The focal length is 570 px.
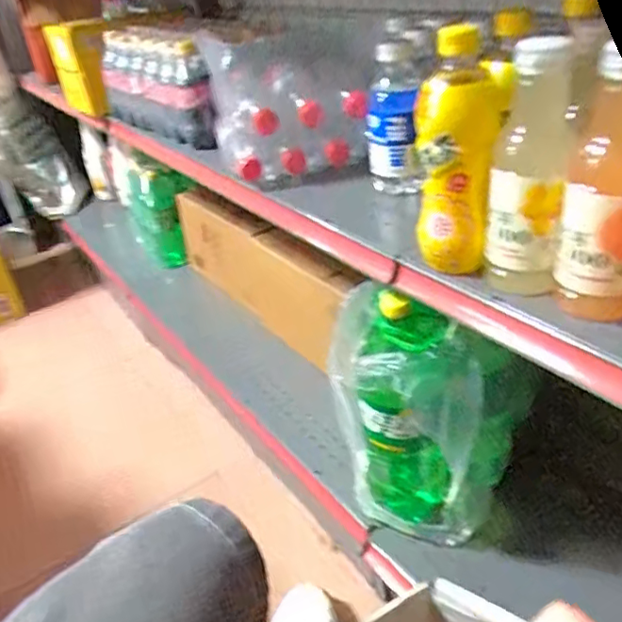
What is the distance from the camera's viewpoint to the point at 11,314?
1613 mm

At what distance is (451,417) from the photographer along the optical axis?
2.123 feet

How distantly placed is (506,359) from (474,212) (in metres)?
0.257

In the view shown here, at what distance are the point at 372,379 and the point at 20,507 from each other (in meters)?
1.030

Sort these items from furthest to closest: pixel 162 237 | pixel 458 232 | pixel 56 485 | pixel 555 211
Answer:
pixel 162 237
pixel 56 485
pixel 458 232
pixel 555 211

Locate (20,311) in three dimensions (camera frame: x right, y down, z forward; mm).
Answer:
(-825, 1, 1623)

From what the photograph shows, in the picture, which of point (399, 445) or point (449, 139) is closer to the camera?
point (449, 139)

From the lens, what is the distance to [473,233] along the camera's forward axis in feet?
1.670

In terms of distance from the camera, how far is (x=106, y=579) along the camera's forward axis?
346 millimetres

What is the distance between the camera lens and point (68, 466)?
1.306m

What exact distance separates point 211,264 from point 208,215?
0.707ft

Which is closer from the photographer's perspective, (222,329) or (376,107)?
(376,107)

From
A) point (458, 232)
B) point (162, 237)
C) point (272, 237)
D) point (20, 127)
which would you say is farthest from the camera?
point (20, 127)

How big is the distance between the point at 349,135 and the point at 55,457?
3.281 feet

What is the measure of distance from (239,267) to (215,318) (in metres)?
0.278

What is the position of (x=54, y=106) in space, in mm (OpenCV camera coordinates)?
(-734, -583, 1635)

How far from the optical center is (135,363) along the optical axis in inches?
57.12

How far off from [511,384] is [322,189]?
1.165 ft

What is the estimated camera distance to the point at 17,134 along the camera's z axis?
190.0cm

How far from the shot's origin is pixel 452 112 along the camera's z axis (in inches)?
17.74

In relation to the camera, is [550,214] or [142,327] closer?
[550,214]

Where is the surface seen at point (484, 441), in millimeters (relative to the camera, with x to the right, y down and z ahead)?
(231, 173, 758)

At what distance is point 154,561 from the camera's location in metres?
0.356
